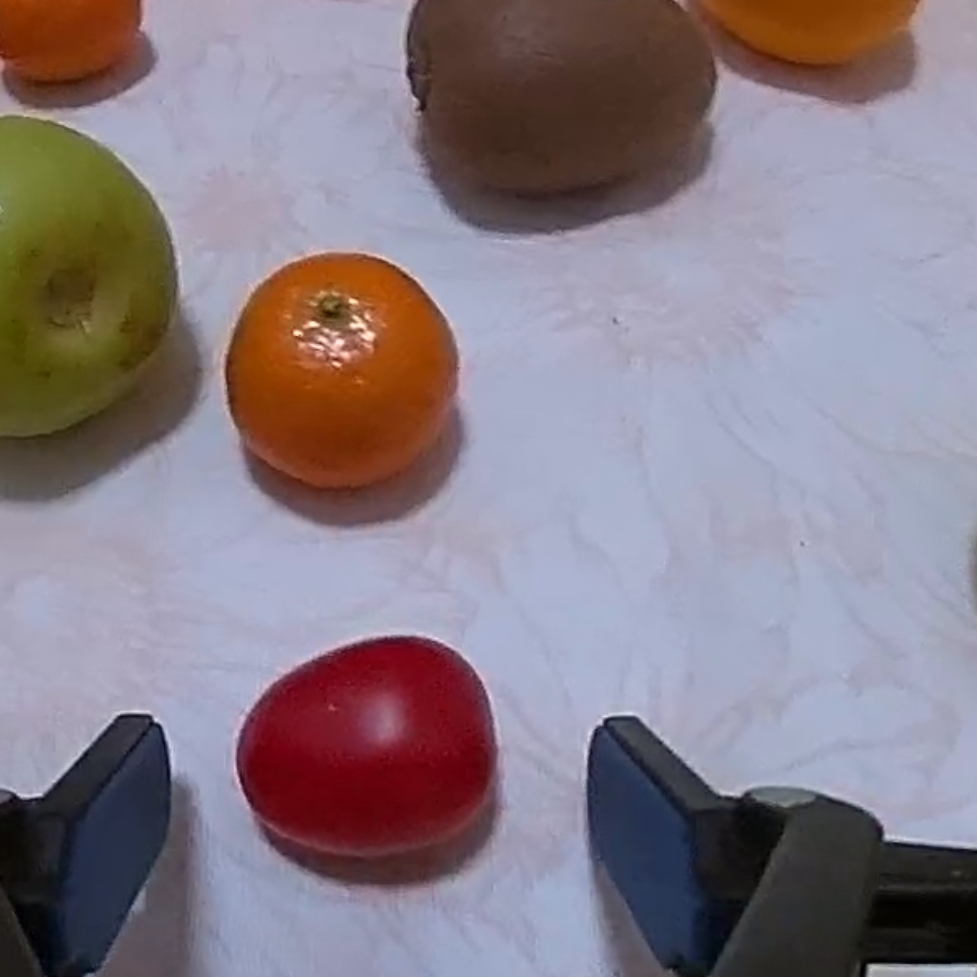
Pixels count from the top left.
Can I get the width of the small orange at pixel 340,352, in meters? 0.036 m
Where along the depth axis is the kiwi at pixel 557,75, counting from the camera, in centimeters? 21.6 cm
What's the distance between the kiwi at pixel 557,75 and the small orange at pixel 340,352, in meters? 0.075 m
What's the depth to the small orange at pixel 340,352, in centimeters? 18.3 cm
